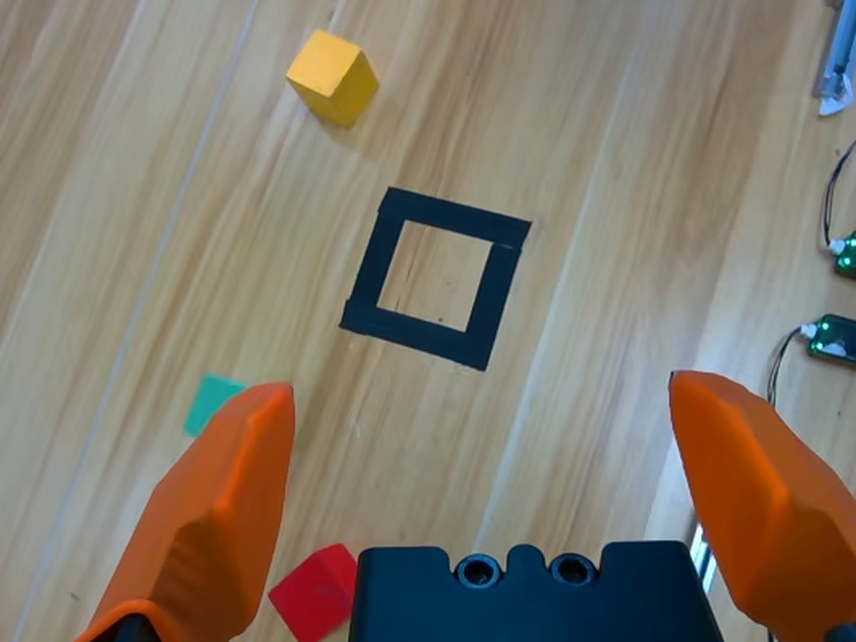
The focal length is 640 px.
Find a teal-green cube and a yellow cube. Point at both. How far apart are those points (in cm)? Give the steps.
Teal-green cube: pixel (210, 396), depth ≈ 39.1 cm
Yellow cube: pixel (332, 78), depth ≈ 41.0 cm
Gap in the image plane ≈ 21.8 cm
Depth gap = 41.0 - 39.1 = 1.9 cm
Total distance = sqrt(gap in the image plane^2 + depth gap^2) = sqrt(21.8^2 + 1.9^2) = 21.9 cm
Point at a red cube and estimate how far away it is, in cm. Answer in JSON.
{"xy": [313, 597], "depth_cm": 35.7}
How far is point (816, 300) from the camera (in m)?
0.367
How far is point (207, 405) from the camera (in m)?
0.389
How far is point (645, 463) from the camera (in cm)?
37.2
